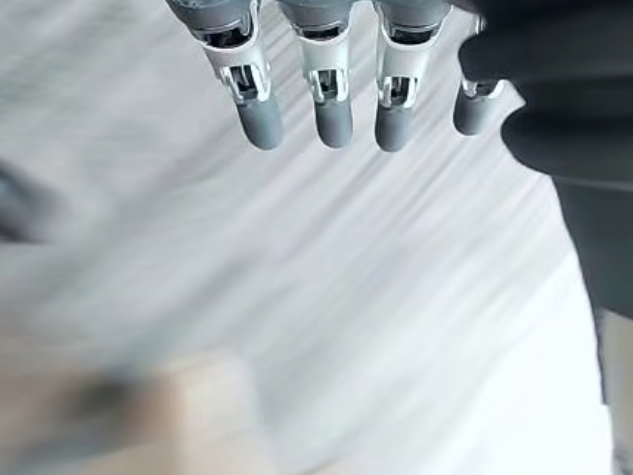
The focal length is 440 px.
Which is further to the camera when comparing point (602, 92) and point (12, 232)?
point (12, 232)

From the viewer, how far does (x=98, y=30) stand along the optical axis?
613 millimetres

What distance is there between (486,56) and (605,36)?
0.064ft

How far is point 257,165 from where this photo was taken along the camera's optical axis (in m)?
0.68

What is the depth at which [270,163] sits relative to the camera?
690 mm

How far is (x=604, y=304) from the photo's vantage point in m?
0.07

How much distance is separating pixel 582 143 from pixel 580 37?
0.047 ft

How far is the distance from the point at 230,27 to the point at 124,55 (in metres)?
0.58

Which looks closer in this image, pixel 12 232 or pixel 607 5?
pixel 607 5

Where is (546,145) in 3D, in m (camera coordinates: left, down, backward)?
(-0.034, -0.014, -0.063)

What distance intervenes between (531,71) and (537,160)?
14 mm

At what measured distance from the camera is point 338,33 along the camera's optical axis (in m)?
0.15

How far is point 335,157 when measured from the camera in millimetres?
740

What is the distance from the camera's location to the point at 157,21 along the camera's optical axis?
644mm

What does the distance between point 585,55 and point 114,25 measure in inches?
27.31

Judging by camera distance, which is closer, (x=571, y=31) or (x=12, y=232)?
(x=571, y=31)

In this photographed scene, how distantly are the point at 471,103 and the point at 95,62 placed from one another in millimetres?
587

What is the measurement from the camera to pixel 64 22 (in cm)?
59.9

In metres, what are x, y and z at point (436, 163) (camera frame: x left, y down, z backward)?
(-0.223, -0.139, -0.805)

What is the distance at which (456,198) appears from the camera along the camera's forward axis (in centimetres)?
81.3

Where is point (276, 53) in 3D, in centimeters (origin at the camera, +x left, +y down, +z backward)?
(6.1, -29.0, -70.9)
